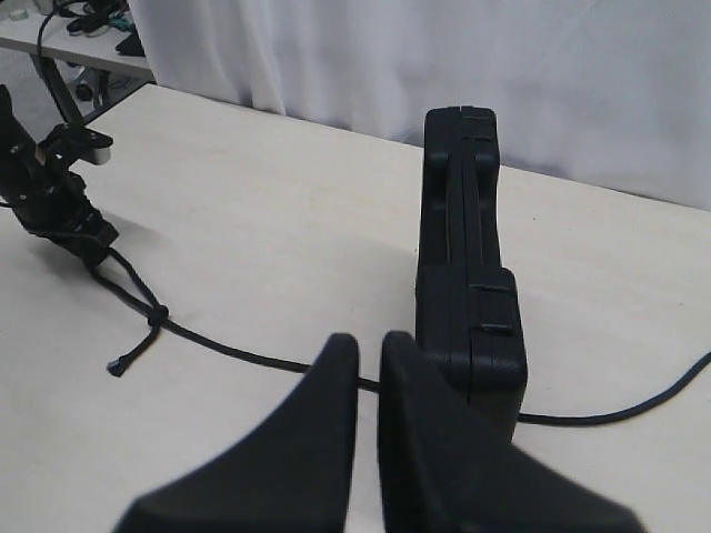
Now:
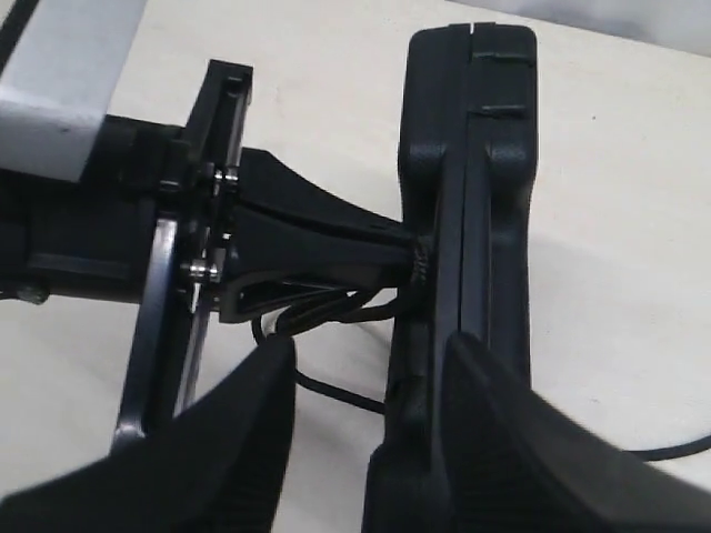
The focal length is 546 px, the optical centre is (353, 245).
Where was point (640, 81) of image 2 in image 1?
[564, 199]
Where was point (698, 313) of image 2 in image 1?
[617, 332]
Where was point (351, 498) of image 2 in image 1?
[367, 452]
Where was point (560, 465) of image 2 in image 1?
on the gripper
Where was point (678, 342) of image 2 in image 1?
[605, 350]
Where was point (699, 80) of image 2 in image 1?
[603, 201]
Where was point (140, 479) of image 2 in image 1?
on the gripper
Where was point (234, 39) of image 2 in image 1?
[281, 163]
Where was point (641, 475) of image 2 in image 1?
on the gripper
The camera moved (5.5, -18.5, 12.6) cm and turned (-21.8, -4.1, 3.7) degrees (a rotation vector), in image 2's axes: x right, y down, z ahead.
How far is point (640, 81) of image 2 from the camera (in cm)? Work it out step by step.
Same point in image 1: (564, 199)
Lens distortion: small
Corrected for the turn = (564, 199) rotated by (21.8, 4.1, -3.7) degrees = (629, -52)
Parallax in y = -52 - 81 = -133 px
Pixels from centre = -52 - 245 = -297 px
Depth = (focal length · move down - pixels from centre · move ahead) / parallax = (546 · (-18.5) - (-297) · 12.6) / (-133) = (-10101 - (-3742.2)) / (-133) = -6358.8 / (-133) = 47.8 cm
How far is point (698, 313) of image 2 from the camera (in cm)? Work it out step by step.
Same point in image 1: (617, 332)
Lens distortion: small
Corrected for the turn = (617, 332) rotated by (21.8, 4.1, -3.7) degrees = (671, 101)
Parallax in y = 101 - 313 = -212 px
Pixels from centre = 101 - 245 = -144 px
Depth = (focal length · move down - pixels from centre · move ahead) / parallax = (546 · (-18.5) - (-144) · 12.6) / (-212) = (-10101 - (-1814.4)) / (-212) = -8286.6 / (-212) = 39.1 cm
